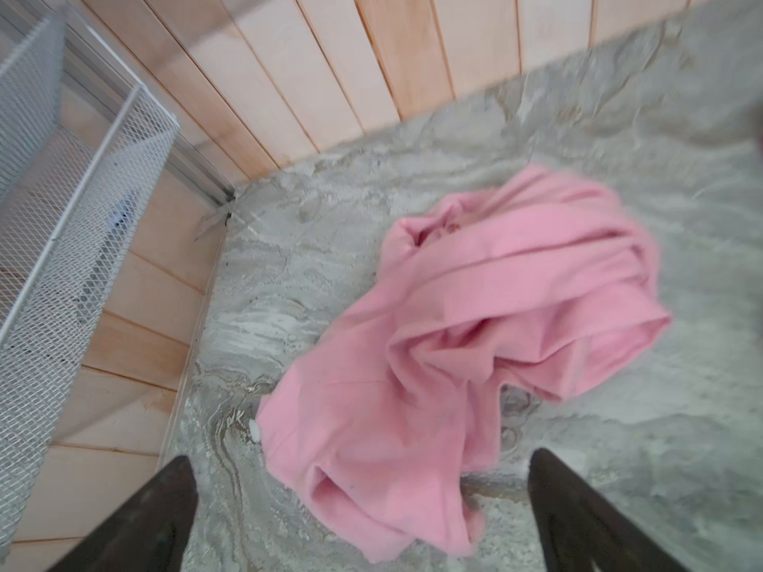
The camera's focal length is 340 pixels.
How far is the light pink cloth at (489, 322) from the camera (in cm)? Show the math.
Physical span ≈ 23.1 cm
Edge pixels: (319, 519), (606, 188)
Span in pixels = √((606 − 319)² + (519 − 188)²) = 438 px
Depth = focal length × physical span ÷ span in pixels = 340 × 23.1 ÷ 438 = 17.9 cm
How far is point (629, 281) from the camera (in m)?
0.18
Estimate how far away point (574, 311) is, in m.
0.18
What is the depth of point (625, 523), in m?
0.07
